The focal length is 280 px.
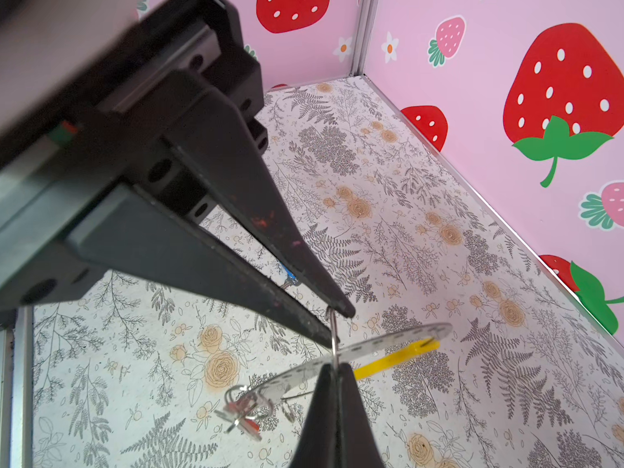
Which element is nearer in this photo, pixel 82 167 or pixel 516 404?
pixel 82 167

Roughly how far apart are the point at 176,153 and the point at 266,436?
0.340 meters

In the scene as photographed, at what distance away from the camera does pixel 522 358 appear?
0.379 metres

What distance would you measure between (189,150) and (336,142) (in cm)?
55.1

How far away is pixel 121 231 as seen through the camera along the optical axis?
72mm

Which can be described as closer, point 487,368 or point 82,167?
point 82,167

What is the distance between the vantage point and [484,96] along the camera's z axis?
49.3 cm

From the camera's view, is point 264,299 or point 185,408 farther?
point 185,408

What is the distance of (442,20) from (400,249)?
1.449 feet

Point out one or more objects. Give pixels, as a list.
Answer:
- red-tagged dark metal key (243, 410)
- large thin grey hoop keyring (373, 345)

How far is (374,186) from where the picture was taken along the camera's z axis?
531 millimetres

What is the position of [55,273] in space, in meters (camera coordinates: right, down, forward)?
(-0.064, 0.009, 0.076)

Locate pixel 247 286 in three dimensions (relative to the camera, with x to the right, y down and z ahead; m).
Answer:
(-0.019, 0.014, 0.085)

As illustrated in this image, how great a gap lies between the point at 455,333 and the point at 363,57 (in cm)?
70.1

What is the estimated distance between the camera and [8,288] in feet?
0.224

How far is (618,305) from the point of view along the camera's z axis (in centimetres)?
40.3

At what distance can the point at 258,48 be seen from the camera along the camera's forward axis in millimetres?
648

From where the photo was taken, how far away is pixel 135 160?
0.073 metres
